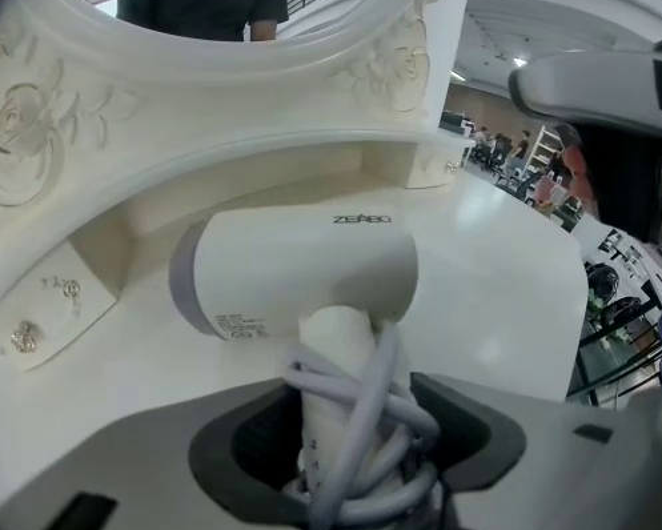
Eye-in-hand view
the point at (284, 173) camera distance = 290 millimetres
closest to lens, the point at (453, 155) or the point at (428, 332) = the point at (428, 332)
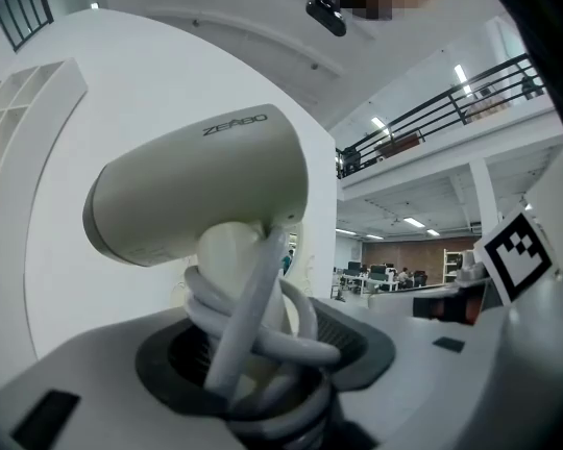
the point at (166, 191) camera distance = 68 millimetres
closest to lens, the point at (201, 105) or the point at (219, 217) = the point at (219, 217)
